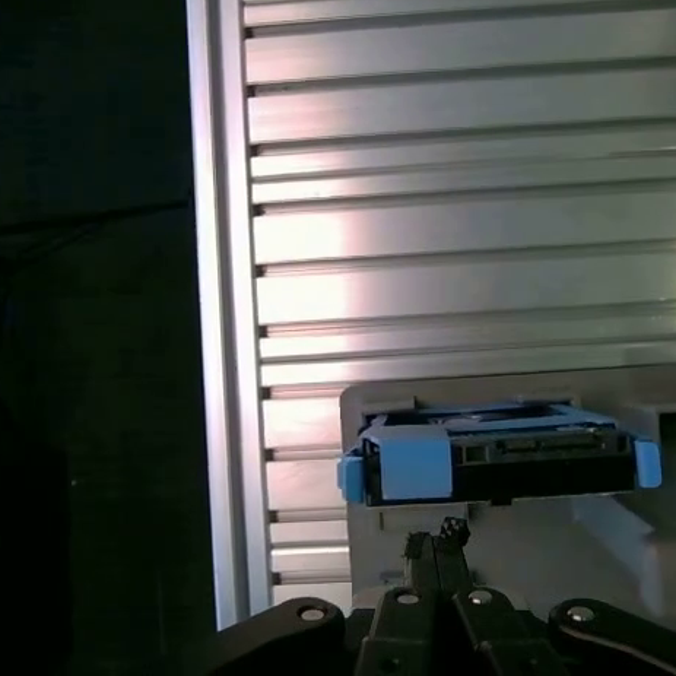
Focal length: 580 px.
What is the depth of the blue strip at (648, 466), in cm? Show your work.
Real span ≈ 1.7 cm
Edge pixels: (646, 439), (651, 488)
Span in pixels = sqrt((651 - 646)^2 + (488 - 439)^2) = 49 px
Distance = focal length * real span / span in pixels = 580 * 1.7 / 49 = 20.1 cm
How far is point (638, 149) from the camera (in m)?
0.370
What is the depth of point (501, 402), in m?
0.358
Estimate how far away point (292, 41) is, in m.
0.380
